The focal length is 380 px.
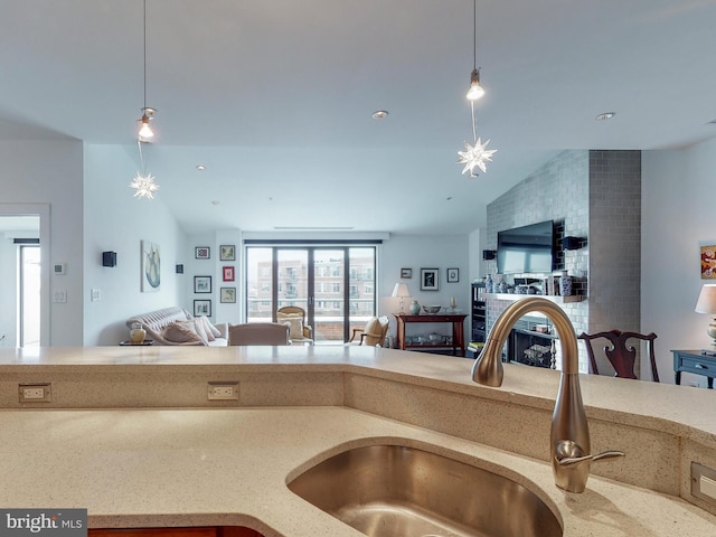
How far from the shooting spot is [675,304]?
3.74 meters

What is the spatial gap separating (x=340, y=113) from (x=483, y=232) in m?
4.96

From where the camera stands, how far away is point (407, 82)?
7.90 ft

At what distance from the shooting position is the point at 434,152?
4.62 meters

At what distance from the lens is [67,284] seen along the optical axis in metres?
3.40

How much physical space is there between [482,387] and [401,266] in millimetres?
6499

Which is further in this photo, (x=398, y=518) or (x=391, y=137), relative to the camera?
(x=391, y=137)

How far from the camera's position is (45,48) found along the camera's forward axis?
213cm

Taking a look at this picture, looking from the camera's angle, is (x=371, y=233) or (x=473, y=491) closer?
(x=473, y=491)

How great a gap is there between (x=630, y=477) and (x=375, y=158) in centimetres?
434

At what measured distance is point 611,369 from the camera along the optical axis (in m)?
3.96

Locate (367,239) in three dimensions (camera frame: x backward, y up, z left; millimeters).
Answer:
(-7414, 561, -187)

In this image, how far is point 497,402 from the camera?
1016 mm

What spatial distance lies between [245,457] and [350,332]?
6.58 metres

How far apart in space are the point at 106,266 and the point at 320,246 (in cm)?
413

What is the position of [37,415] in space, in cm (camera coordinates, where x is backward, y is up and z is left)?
(-123, -48, 105)

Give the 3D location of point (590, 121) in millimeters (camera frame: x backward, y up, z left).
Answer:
(-2953, 1152, -1818)

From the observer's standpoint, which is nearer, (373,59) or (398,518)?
(398,518)

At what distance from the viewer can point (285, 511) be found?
731 millimetres

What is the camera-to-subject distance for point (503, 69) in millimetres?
2281

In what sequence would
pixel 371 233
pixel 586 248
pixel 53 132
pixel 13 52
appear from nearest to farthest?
pixel 13 52, pixel 53 132, pixel 586 248, pixel 371 233

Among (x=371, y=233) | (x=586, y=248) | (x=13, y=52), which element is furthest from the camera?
(x=371, y=233)

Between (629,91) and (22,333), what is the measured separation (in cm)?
784
